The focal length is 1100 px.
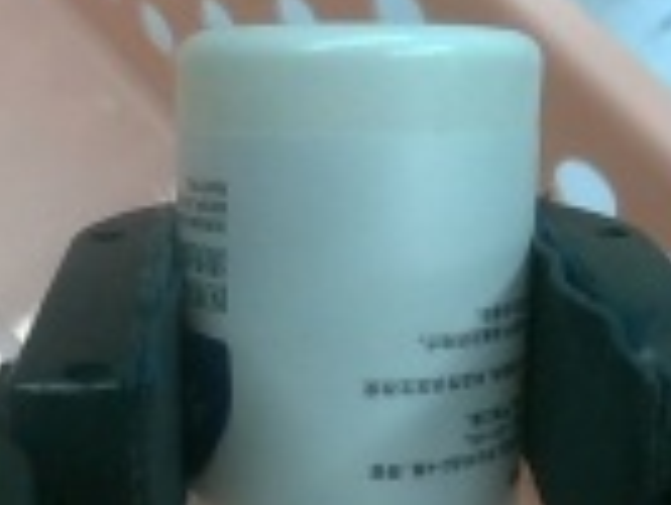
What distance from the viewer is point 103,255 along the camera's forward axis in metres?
0.10

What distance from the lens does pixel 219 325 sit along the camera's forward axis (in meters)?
0.10

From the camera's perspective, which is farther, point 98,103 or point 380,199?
point 98,103

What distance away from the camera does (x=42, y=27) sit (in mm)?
202

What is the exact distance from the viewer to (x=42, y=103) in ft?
0.64

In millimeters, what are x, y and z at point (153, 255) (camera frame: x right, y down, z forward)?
(-17, 0, 102)

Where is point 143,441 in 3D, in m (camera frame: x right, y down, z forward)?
(-0.014, 0.014, 0.079)

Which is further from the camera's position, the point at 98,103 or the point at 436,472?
the point at 98,103

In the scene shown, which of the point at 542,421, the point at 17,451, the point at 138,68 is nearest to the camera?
the point at 17,451

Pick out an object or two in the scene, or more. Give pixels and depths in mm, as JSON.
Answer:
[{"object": "white dropper bottle", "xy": [360, 356], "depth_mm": 95}]

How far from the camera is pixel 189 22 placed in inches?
6.74

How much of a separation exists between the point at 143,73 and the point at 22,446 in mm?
125

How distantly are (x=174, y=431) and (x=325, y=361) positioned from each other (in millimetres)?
14

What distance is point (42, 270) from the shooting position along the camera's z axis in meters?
0.18

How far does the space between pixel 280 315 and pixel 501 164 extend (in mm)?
23

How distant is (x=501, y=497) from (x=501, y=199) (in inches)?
1.08

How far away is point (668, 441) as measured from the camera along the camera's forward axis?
78 mm

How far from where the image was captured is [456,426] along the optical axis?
0.10 metres
